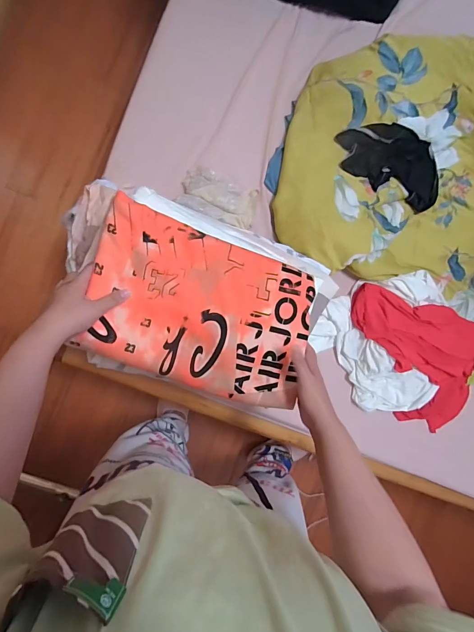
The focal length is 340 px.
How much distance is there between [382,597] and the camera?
359mm

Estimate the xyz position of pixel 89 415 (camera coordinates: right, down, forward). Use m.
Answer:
(-0.557, 0.377, 1.259)

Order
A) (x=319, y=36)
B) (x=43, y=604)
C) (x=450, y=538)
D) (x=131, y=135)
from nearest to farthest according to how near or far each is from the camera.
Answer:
(x=43, y=604), (x=131, y=135), (x=319, y=36), (x=450, y=538)

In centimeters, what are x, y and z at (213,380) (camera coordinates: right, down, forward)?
(-4.1, 11.2, 58.6)

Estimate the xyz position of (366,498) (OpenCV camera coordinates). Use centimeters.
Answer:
(16.7, 23.6, 43.5)

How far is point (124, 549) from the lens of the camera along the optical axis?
251 millimetres

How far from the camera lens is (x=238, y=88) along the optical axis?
81.1 centimetres

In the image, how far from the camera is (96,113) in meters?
1.216

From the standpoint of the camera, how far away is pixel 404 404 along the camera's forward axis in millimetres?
850

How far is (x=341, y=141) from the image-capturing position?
79.5cm

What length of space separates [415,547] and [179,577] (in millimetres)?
304

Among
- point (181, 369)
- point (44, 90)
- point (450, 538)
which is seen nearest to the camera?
point (181, 369)

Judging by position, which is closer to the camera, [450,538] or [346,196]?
[346,196]

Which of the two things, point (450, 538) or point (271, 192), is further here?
point (450, 538)

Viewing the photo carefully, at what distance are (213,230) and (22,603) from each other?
21.90 inches

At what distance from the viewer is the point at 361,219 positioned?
0.772m

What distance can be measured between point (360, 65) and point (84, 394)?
1.294 meters

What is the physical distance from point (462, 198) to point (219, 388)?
0.729m

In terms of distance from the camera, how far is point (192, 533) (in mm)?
279

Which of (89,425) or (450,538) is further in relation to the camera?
(450,538)

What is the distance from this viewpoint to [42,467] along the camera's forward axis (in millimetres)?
1178

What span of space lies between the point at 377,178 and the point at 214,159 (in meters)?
0.379

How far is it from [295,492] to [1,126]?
150.6cm
